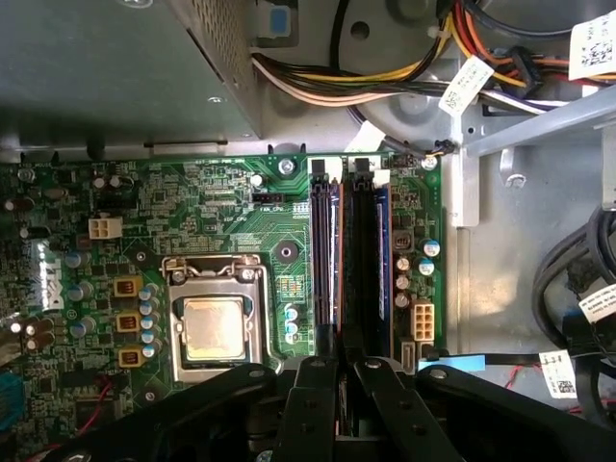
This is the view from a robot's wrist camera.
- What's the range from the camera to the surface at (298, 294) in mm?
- 196 mm
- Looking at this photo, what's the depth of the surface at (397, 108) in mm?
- 201 mm
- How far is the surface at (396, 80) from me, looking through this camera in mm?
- 191 mm
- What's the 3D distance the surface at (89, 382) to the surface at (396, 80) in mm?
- 223 mm
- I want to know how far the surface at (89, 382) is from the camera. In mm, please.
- 199 mm
